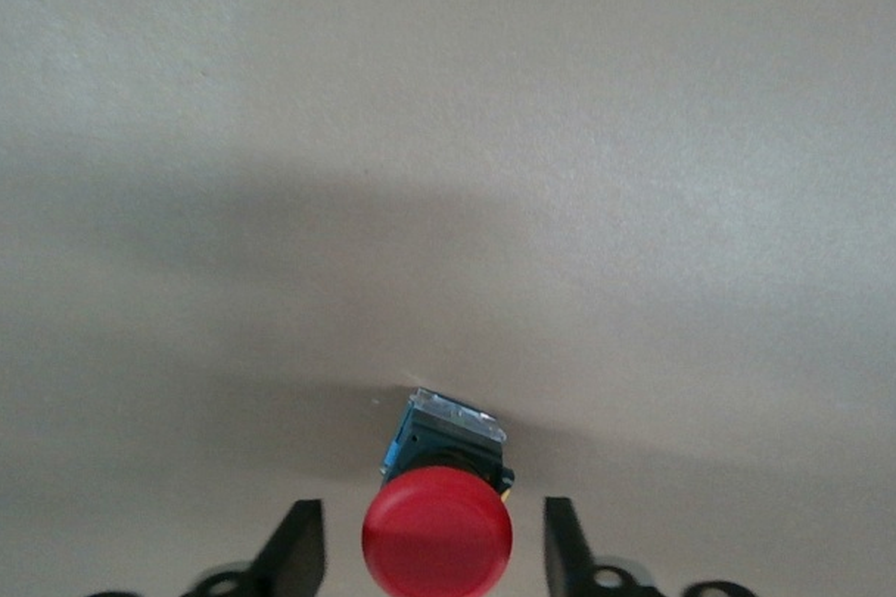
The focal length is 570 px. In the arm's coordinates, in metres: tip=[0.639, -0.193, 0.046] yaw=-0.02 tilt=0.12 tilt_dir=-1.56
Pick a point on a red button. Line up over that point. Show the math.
Red button: pixel (436, 537)
Going straight down, the gripper lands at: (434, 526)
Offset right in the image: about 0.002 m
Offset up in the image: about 0.002 m
Image right, in the arm's axes = (cos(yaw), sin(yaw)) = (cos(-0.02), sin(-0.02)) = (1.000, -0.020)
Image up, in the arm's axes = (-sin(yaw), cos(yaw)) = (0.020, 1.000)
Move = offset right * image right + offset up * image up = 0.002 * (1.000, -0.020) + 0.002 * (0.020, 1.000) = (0.002, 0.002) m
New position = tip + move = (0.639, -0.193) + (0.002, 0.002) = (0.641, -0.191) m
Distance to move = sqrt(0.002^2 + 0.002^2) = 0.003 m
Lined up to begin with (within 0.02 m)? 0.003 < 0.02, so yes
